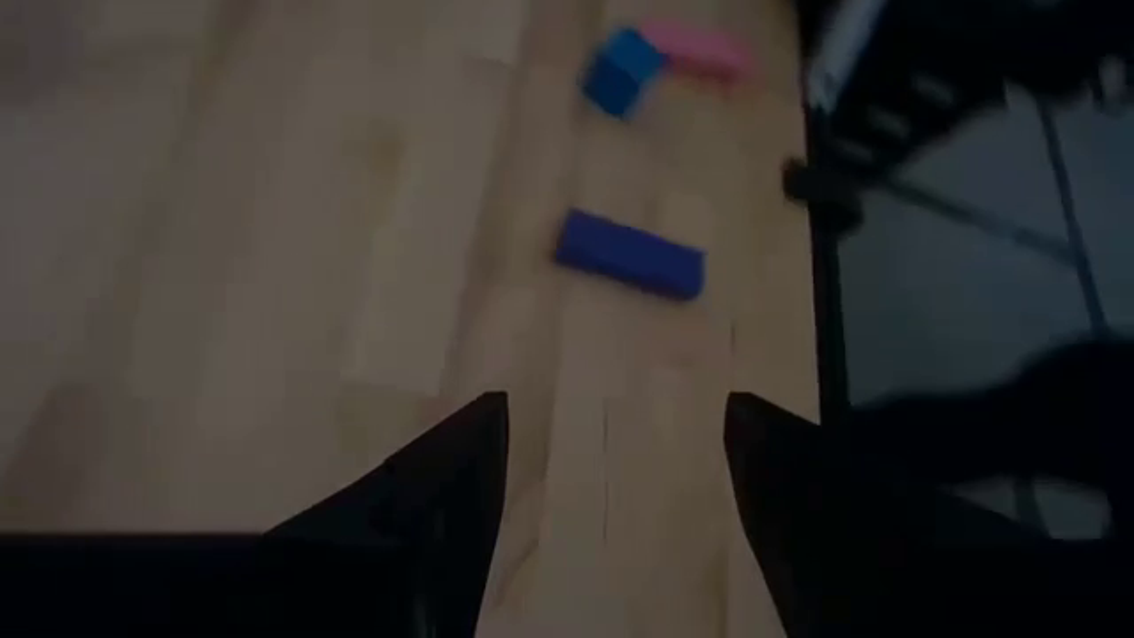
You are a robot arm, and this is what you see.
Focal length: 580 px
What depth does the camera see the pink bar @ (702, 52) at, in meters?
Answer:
0.354
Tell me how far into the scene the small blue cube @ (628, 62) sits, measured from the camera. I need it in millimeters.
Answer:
307
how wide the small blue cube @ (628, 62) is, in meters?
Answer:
0.030
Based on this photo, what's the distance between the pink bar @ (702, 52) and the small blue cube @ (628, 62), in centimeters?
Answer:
7.4
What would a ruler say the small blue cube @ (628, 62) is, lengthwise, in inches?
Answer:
1.7
